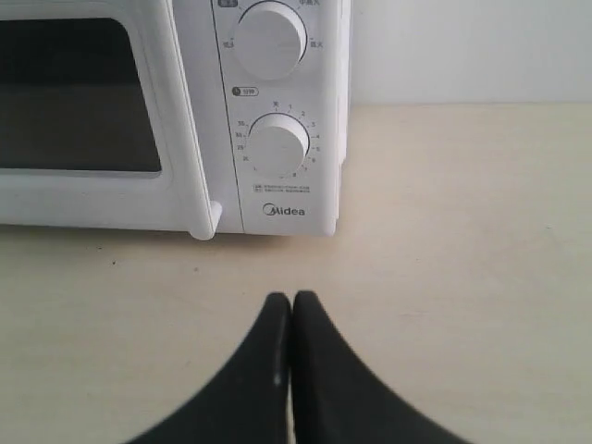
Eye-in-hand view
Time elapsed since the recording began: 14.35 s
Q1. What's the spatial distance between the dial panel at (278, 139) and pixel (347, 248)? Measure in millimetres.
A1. 128

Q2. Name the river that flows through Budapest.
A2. The Danube

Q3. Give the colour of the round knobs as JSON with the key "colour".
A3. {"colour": "white"}

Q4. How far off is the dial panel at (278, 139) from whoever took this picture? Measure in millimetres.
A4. 323

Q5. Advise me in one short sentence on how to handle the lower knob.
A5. Grip it lightly by its sides and turn it gently without pulling on it.

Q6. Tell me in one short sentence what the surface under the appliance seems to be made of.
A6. It seems to be made of wood or a wood-look laminate.

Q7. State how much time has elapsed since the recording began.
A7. 14.35 seconds

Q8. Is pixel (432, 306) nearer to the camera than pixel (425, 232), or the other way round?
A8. pixel (432, 306)

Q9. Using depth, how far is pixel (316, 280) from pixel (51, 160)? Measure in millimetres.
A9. 245

